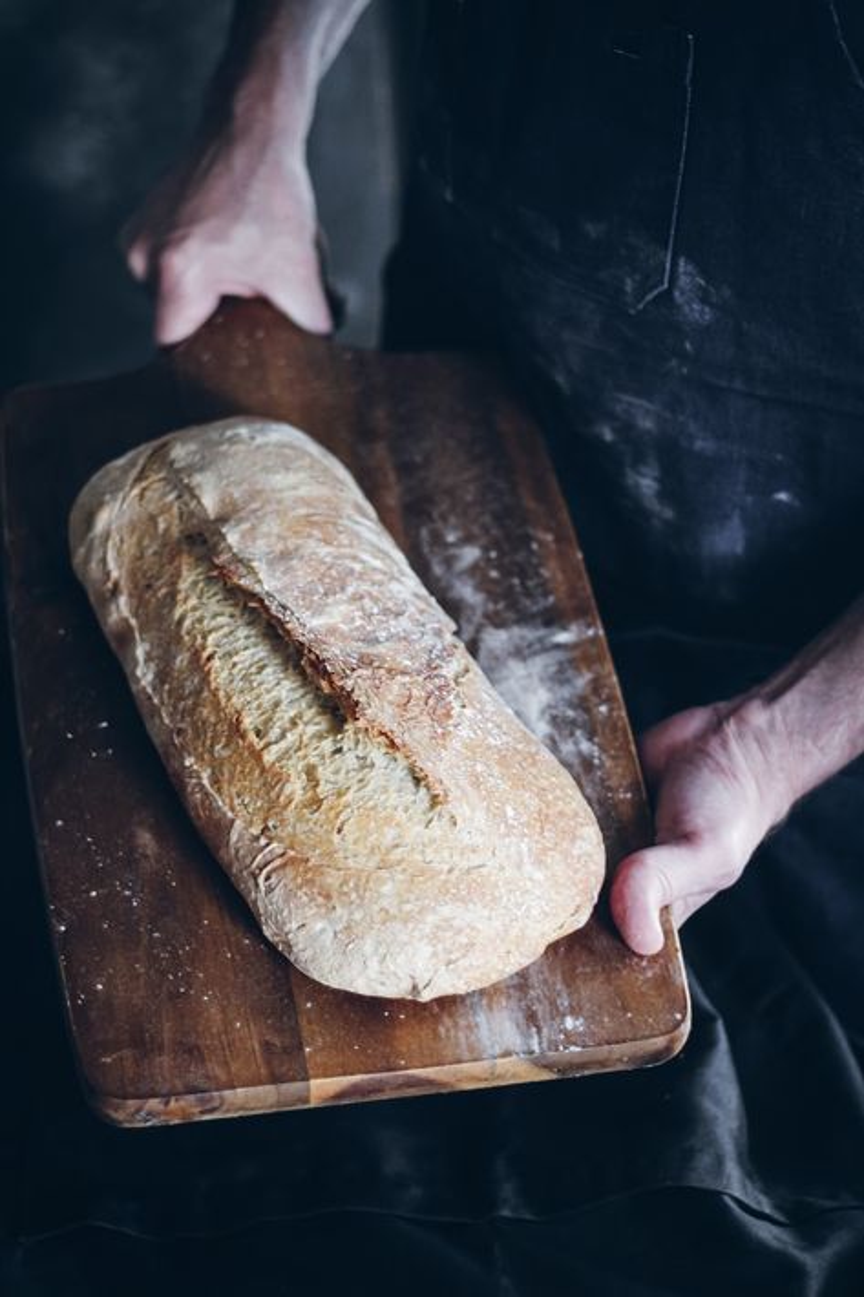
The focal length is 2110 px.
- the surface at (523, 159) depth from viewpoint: 1.089m
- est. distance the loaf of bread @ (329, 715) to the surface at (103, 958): 0.149m
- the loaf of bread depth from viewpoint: 0.951m
